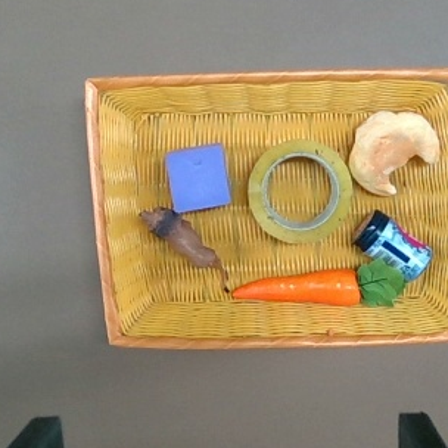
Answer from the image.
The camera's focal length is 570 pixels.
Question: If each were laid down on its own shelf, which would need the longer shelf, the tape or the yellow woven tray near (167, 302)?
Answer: the yellow woven tray

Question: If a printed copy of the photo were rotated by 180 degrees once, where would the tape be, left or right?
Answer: left

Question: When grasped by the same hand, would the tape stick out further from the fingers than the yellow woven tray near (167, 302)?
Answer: no

